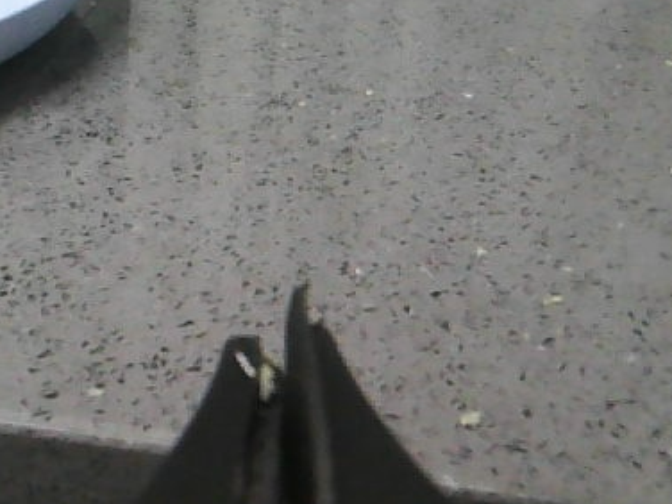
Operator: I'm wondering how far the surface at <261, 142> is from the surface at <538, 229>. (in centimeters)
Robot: 8.6 cm
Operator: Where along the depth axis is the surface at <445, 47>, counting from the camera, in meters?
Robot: Somewhere near 0.338 m.
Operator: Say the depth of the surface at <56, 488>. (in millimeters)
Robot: Depth: 186 mm.
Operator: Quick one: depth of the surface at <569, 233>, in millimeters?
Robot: Depth: 248 mm.
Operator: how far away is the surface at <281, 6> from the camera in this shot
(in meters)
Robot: I'd say 0.358 m.
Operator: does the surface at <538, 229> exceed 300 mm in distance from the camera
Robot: nope
